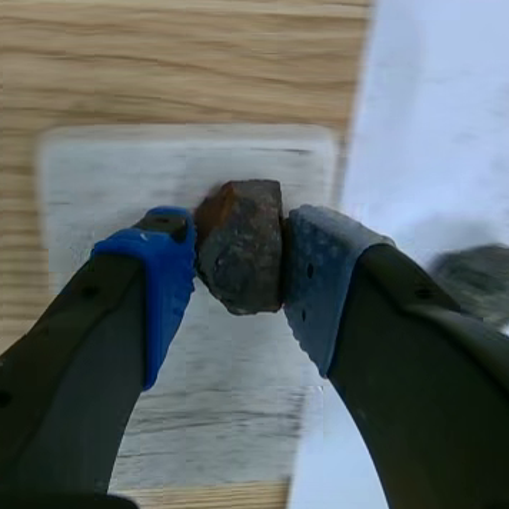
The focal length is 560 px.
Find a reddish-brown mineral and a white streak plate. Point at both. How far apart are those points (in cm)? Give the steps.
Reddish-brown mineral: at (243, 248), depth ≈ 13.0 cm
White streak plate: at (222, 376), depth ≈ 13.6 cm
Offset across the image ≈ 3.2 cm
Depth offset = 13.6 − 13.0 = 0.6 cm
Distance = √(offset across the image² + depth offset²) = √(3.2² + 0.6²) = 3.3 cm
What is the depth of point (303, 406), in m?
0.15
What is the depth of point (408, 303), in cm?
9.6
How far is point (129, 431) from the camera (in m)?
0.14
